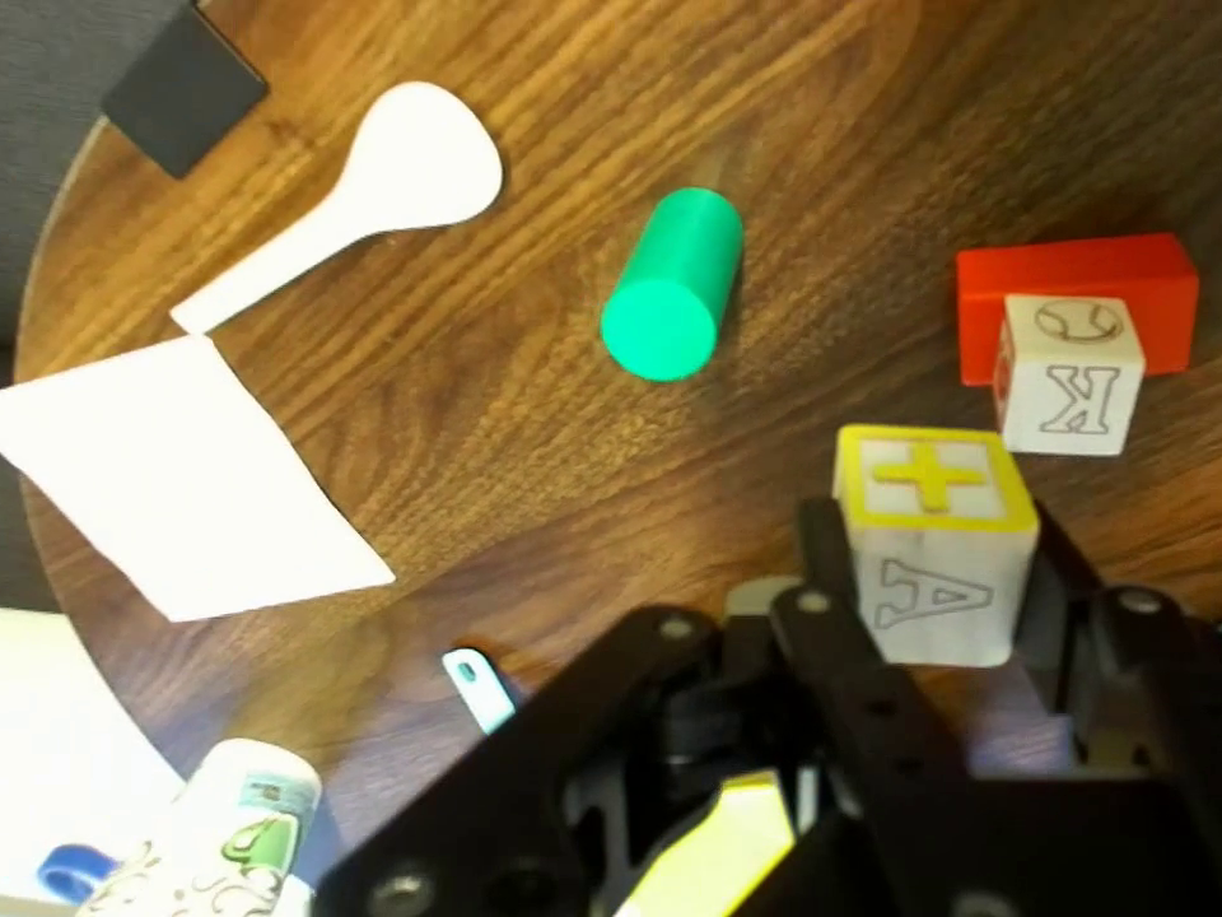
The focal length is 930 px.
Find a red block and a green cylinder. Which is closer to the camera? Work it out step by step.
Red block: at (1073, 270), depth ~ 24.8 cm
Green cylinder: at (677, 280), depth ~ 22.4 cm
Compare the depths: 22.4 < 24.8
Answer: green cylinder
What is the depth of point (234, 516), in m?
0.378
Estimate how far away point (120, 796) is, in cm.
113.0
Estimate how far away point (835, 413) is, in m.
0.312
